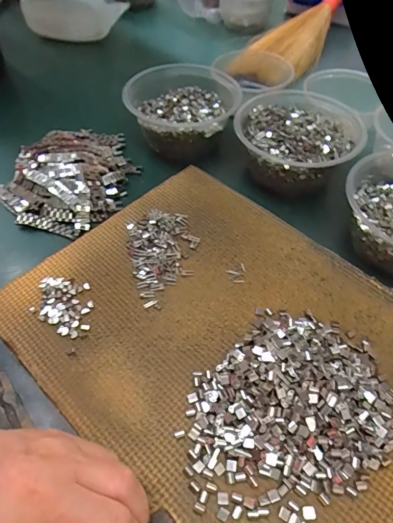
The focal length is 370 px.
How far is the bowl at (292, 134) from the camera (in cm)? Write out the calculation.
Endpoints: (234, 131), (367, 132)
Actual span ≈ 15.1 cm
Span in pixels = √((367 − 234)² + (132 − 131)²) = 133 px
Depth = focal length × actual span / span in pixels = 370 × 15.1 / 133 = 42.0 cm
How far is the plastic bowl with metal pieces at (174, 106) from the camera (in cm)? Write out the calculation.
Endpoints: (121, 100), (241, 100)
Actual span ≈ 14.7 cm
Span in pixels = 241 − 121 = 120 px
Depth = focal length × actual span / span in pixels = 370 × 14.7 / 120 = 45.3 cm
